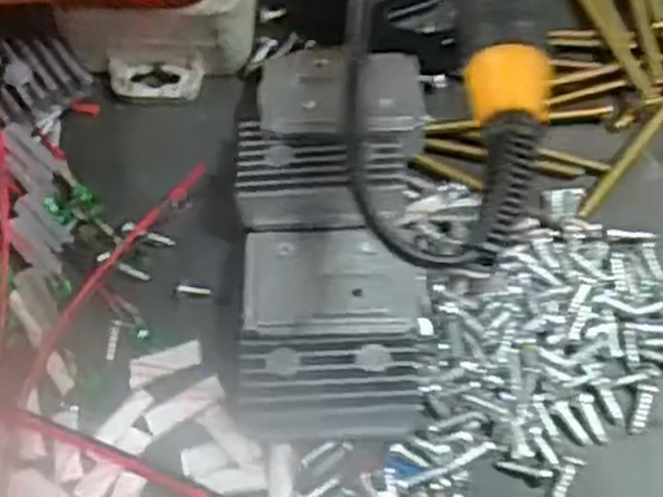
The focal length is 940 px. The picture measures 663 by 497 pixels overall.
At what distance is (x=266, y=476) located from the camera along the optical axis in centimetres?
24.0

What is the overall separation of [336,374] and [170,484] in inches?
1.98

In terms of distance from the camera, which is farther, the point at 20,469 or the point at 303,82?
the point at 303,82

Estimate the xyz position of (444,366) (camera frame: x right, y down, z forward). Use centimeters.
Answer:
(3.0, 3.1, 24.4)

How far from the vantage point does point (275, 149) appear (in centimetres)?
25.8

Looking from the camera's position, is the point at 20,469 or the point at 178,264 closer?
the point at 20,469

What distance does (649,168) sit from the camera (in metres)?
0.275

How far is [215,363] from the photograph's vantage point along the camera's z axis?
0.254m

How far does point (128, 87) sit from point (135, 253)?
0.173 ft

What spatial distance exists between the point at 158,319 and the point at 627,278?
13.1 cm

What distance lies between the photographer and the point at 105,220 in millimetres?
268

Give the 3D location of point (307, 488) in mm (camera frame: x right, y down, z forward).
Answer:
(-6, 61, 238)

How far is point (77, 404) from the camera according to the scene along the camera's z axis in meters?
0.249

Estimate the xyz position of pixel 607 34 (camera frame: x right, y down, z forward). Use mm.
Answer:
(86, -67, 288)

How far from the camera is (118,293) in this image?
0.853 ft

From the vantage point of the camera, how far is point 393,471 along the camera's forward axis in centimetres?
23.8

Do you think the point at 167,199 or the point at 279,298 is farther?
the point at 167,199

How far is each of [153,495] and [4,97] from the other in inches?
4.75

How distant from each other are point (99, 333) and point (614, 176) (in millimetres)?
153

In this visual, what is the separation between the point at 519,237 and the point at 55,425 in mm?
135

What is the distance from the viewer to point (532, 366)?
24.7 cm
